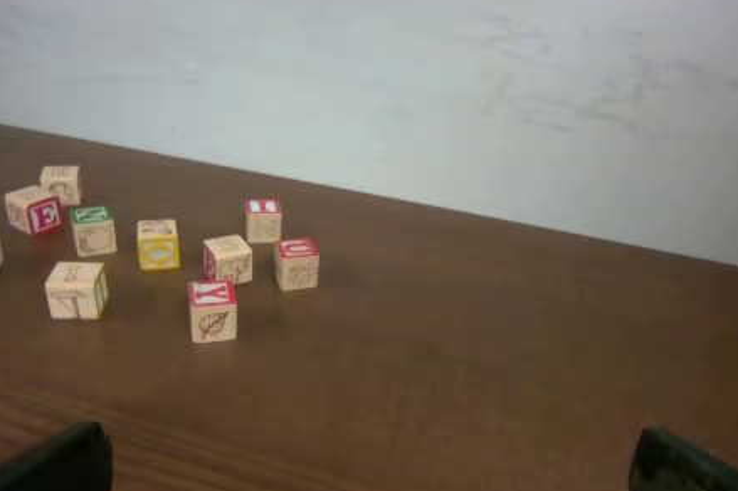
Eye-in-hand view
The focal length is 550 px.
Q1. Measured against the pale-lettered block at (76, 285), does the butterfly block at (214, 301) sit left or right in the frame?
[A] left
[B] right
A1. [B]

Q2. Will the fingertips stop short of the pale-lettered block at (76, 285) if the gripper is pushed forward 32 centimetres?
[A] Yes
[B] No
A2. [B]

